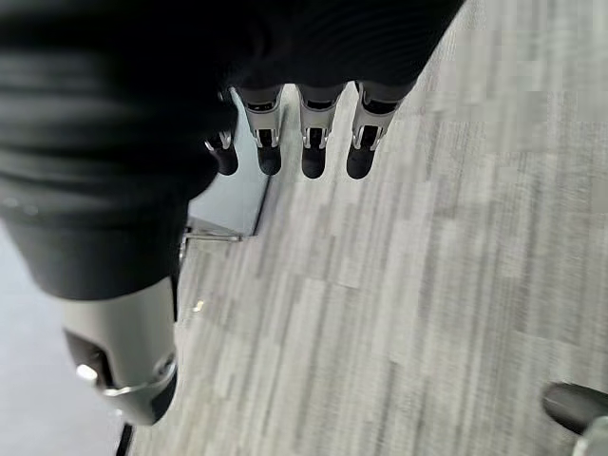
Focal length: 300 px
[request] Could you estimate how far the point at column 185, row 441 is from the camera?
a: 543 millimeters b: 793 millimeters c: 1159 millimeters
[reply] c
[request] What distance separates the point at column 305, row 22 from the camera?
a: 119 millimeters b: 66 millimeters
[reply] b
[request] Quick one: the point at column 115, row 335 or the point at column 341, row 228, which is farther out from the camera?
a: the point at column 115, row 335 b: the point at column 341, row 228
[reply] b
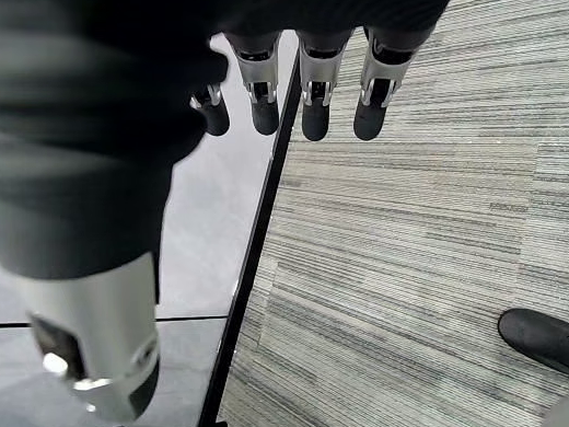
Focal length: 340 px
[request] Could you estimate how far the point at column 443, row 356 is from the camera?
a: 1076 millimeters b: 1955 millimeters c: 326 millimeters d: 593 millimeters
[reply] d
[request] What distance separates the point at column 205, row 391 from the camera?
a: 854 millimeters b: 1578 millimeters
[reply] a
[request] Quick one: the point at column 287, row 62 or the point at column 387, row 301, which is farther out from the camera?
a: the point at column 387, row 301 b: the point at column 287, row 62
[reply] b
